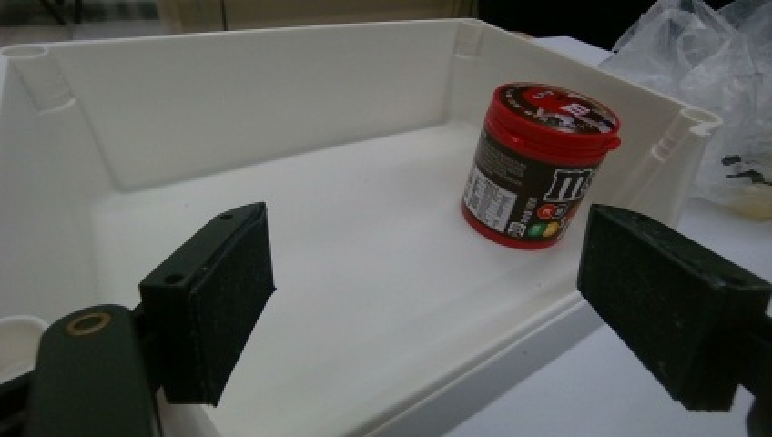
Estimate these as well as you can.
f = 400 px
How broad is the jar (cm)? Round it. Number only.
6
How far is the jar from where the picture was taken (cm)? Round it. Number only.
19
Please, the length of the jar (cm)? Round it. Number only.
9
